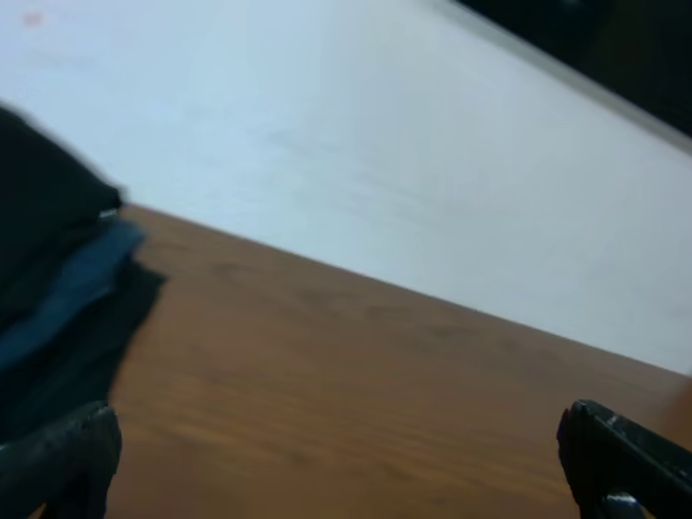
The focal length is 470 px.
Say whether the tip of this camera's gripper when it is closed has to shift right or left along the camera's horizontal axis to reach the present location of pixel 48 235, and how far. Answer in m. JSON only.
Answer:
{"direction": "left", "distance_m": 0.177}

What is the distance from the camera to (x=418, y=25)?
0.539m

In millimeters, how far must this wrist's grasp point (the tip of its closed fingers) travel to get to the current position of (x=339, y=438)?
326

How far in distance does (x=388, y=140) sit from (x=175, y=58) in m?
0.266

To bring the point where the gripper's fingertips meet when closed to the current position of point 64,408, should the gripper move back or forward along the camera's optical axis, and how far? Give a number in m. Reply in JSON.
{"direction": "forward", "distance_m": 0.179}

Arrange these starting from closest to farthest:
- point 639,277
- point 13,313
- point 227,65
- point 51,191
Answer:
point 13,313 → point 51,191 → point 227,65 → point 639,277

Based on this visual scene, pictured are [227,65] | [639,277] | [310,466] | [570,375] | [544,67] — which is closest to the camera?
[310,466]

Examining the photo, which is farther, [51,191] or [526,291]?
[526,291]

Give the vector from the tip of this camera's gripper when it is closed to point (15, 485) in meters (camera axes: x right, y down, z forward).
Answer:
(-0.045, -0.002, -0.031)

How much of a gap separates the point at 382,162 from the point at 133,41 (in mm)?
316

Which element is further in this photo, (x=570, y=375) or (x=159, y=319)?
(x=570, y=375)

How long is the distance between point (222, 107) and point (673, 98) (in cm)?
61.1

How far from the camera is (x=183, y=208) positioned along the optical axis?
59.3 centimetres

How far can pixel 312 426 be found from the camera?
39.6 cm

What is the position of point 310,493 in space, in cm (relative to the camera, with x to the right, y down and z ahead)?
(-2.6, 17.0, 33.8)

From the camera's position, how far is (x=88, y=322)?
12.63 inches

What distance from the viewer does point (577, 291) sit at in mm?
779

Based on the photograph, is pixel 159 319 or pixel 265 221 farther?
pixel 265 221

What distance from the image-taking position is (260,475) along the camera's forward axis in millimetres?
334

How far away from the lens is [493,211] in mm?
676

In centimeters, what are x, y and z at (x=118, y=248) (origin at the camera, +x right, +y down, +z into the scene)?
(-16.1, -0.8, 32.9)

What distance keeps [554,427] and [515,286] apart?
24.5 cm

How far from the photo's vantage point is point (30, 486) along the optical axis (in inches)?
2.67

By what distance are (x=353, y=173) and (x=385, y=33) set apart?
6.65 inches

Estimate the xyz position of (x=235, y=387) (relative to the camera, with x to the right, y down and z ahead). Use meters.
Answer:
(-0.094, 0.108, 0.397)

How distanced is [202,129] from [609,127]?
0.544 m

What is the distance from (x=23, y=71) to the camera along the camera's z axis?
49.0 centimetres
